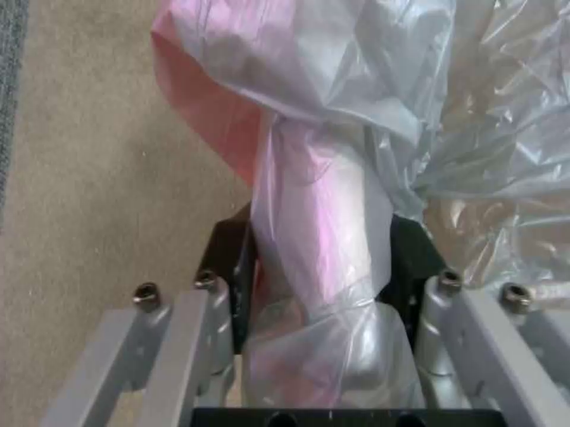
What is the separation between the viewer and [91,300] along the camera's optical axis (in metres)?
0.29

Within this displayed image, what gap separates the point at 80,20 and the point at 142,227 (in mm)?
207

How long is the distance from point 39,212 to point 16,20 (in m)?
0.18

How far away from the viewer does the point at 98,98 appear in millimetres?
331

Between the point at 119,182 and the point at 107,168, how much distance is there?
0.059 ft

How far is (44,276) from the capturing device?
0.936ft

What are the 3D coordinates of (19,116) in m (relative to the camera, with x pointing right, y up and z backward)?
(-0.285, 0.077, -0.312)

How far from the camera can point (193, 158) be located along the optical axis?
337mm

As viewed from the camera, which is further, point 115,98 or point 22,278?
point 115,98

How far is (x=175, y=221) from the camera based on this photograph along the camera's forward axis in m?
0.32

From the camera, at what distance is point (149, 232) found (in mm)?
312

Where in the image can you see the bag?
[320,196]

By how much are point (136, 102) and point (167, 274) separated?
0.16 meters

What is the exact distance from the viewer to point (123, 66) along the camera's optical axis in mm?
343

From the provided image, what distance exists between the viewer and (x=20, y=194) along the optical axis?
297mm

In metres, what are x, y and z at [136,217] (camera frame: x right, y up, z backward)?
(-0.159, -0.004, -0.314)
